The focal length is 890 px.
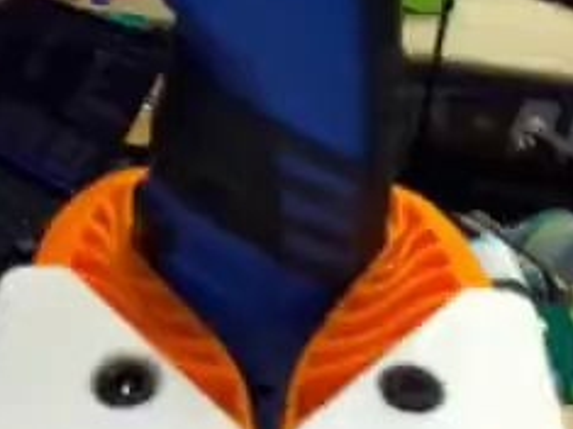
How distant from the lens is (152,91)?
995 mm

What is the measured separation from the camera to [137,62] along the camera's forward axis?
1013 mm

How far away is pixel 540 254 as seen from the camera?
1174mm

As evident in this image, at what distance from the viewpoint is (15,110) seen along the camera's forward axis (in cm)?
107.5

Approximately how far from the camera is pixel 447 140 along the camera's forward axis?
2.613m

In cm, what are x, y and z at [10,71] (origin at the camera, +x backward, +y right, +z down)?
(-110.0, -34.8, -18.0)

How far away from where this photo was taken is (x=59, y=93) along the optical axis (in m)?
1.049

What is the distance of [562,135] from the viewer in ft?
10.378

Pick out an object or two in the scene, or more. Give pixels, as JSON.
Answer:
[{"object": "blue screwdriver", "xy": [274, 125]}]

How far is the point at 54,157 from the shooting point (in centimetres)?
102.1

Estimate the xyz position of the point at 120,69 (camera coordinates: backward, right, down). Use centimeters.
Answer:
(-102.0, -19.3, -16.9)
